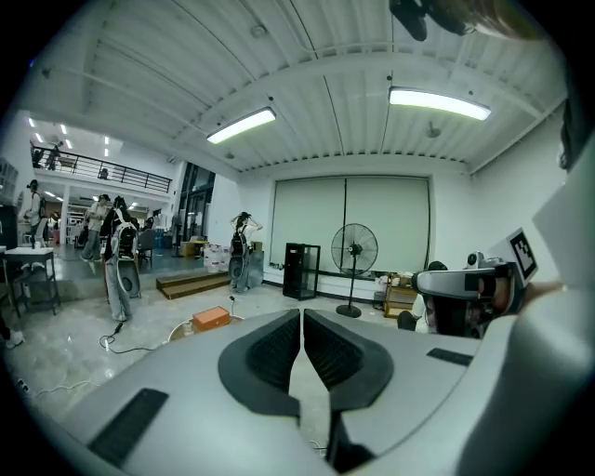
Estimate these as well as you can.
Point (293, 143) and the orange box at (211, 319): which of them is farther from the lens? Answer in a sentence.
When point (293, 143) and the orange box at (211, 319) are compared by camera distance, the farther is point (293, 143).
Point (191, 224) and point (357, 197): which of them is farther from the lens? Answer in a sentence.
When point (191, 224) and point (357, 197) are compared by camera distance, the farther is point (191, 224).
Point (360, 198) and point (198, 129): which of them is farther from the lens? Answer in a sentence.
When point (360, 198) and point (198, 129) are compared by camera distance, the farther is point (360, 198).
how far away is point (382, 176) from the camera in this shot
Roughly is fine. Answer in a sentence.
Measured from the camera, point (382, 176) is 2.5 metres away.
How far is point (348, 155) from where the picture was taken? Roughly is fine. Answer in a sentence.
The depth at point (348, 155) is 2.5 metres.
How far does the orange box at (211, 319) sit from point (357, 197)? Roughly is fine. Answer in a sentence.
A straight line from point (357, 197) to the orange box at (211, 319) would be 3.0 metres long.
